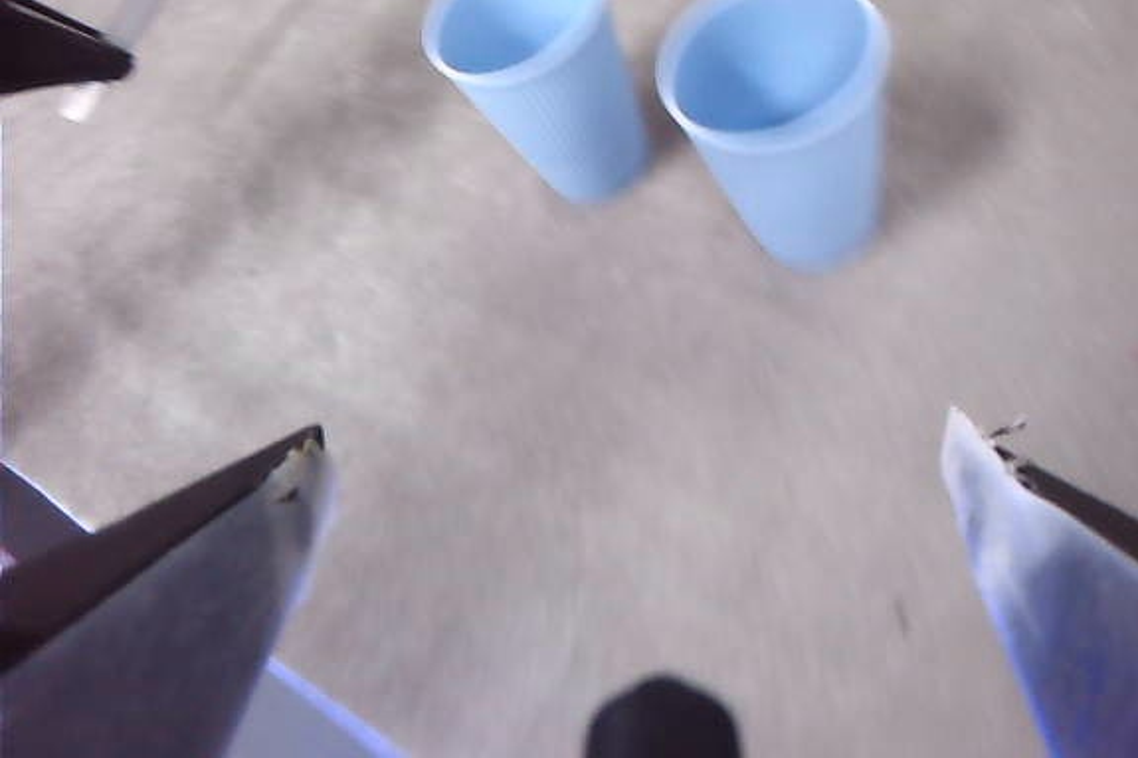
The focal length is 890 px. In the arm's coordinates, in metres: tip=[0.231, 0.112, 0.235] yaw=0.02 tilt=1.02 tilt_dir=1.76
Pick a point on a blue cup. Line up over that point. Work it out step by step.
Blue cup: at (772, 70)
Going straight down, the gripper lands at: (811, 721)
Offset right in the image ≈ 0.017 m (as if seen from straight overhead; perspective puts the point's pixel left of the landing spot)
Offset up in the image ≈ 0.236 m
Image right, in the arm's axes = (cos(yaw), sin(yaw)) = (cos(0.02), sin(0.02)) = (1.000, 0.020)
Image up, in the arm's axes = (-sin(yaw), cos(yaw)) = (-0.020, 1.000)
Move = offset right · image right + offset up · image up = 0.017 · (1.000, 0.020) + 0.236 · (-0.020, 1.000) = (0.012, 0.236) m
Target = tip + move = (0.231, 0.112) + (0.012, 0.236) = (0.243, 0.348) m
Distance to move = √(0.012² + 0.236²) = 0.236 m
Lined up already (within 0.02 m)? 0.236 ≥ 0.02, so no
